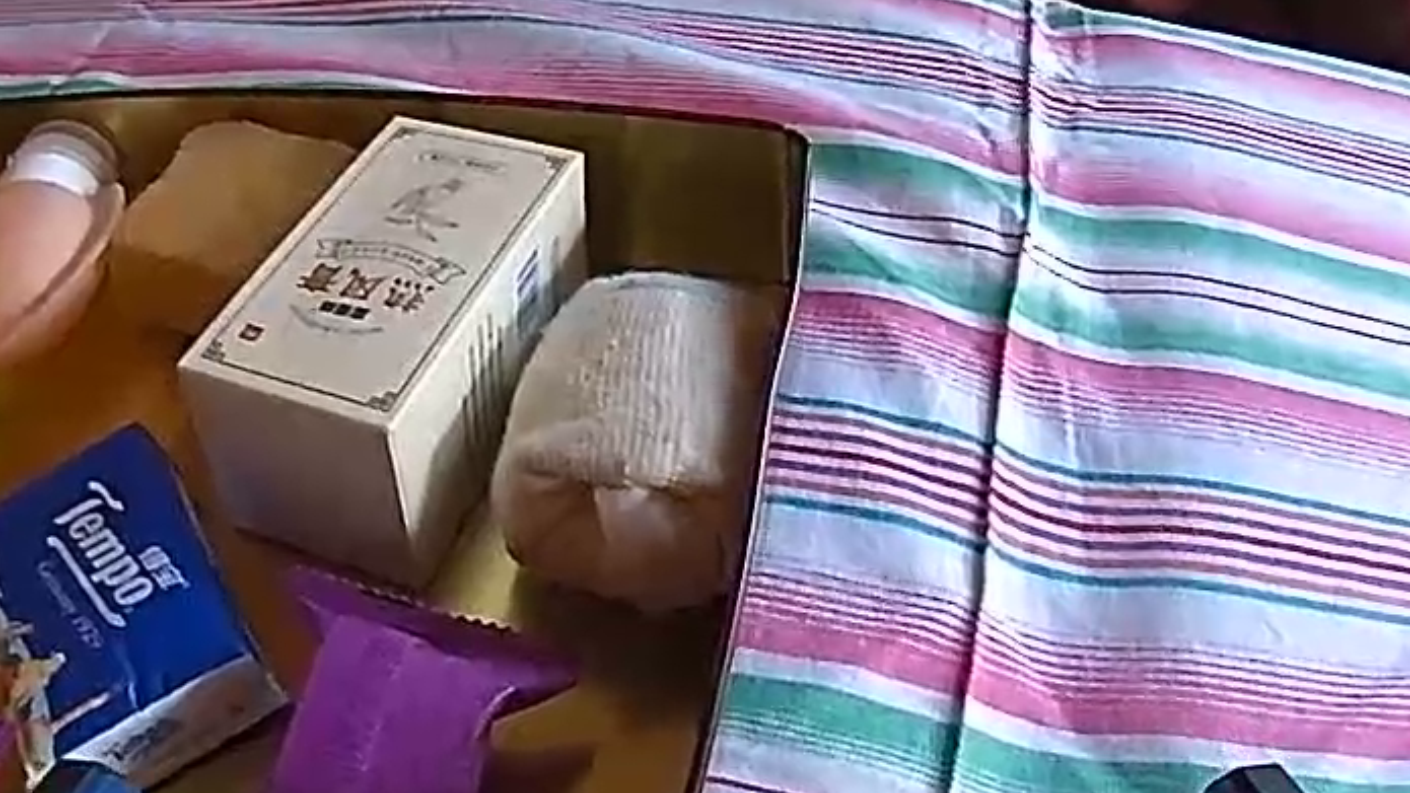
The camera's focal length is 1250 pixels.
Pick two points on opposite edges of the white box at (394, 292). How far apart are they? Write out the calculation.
Actual span ≈ 10.7 cm
Edges: (272, 544), (474, 130)
Span in pixels = √((474 - 272)² + (544 - 130)²) = 461 px
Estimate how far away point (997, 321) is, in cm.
32.4
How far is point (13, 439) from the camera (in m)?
0.305
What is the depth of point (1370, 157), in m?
0.383
